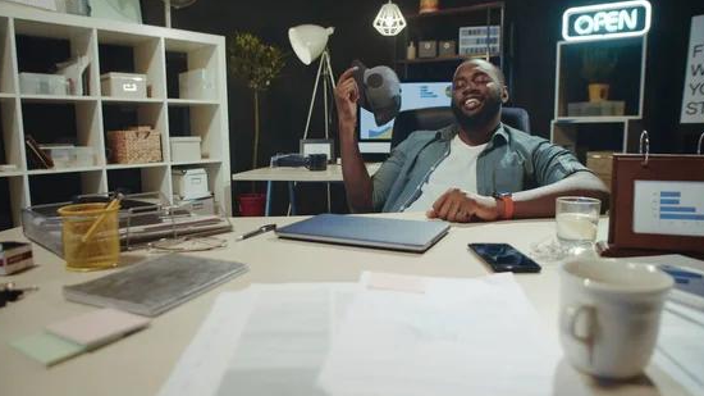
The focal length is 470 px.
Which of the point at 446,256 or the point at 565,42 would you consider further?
the point at 565,42

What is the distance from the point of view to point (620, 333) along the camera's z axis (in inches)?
16.5

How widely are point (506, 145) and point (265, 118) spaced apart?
2.73m

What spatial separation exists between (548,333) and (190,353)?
0.39 m

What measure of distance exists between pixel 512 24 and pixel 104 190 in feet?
11.2

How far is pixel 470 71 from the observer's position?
5.44ft

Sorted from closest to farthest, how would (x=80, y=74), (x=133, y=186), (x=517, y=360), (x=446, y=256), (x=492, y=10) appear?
(x=517, y=360)
(x=446, y=256)
(x=80, y=74)
(x=133, y=186)
(x=492, y=10)

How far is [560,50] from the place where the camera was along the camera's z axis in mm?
3512

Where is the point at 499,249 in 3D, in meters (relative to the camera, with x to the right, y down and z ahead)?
(0.28, 0.10, 0.87)

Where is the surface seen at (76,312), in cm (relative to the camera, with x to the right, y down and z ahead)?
(-36, 15, 61)

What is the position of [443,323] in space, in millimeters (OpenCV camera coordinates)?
(106, 145, 543)

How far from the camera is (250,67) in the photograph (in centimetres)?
352

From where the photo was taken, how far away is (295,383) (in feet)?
1.40

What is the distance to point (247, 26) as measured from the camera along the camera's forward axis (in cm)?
384

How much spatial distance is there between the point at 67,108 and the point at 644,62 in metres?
3.74

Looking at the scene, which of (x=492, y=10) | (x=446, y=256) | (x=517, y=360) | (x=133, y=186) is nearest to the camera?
(x=517, y=360)

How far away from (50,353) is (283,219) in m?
0.78

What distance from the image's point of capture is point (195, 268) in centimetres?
76

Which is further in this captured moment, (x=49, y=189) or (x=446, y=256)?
(x=49, y=189)

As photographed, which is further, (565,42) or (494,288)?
(565,42)

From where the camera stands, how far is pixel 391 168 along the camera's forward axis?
1.86 m

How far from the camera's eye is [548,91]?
4111 mm

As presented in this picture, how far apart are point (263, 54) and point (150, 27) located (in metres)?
0.98
